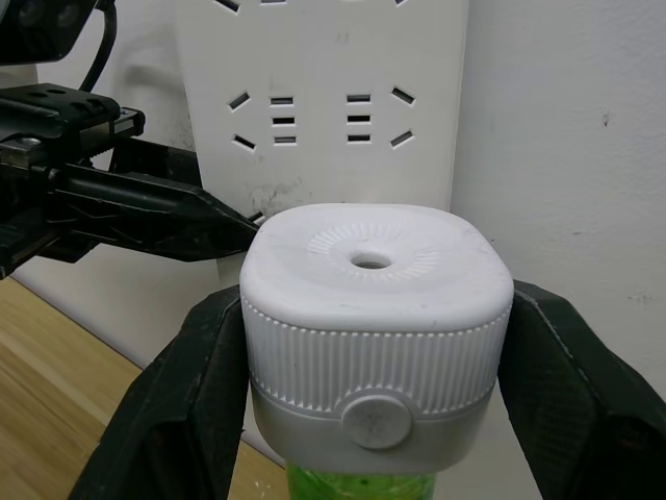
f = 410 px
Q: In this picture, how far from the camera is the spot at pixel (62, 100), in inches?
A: ~5.6 in
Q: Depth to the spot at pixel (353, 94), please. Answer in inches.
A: ~4.6 in
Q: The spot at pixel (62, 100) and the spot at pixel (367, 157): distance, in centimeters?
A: ~11.0 cm
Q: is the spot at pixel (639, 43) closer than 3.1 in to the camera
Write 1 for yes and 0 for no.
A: 0
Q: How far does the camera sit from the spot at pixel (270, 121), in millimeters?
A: ~122 mm
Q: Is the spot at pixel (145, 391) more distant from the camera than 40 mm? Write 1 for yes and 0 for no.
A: 1
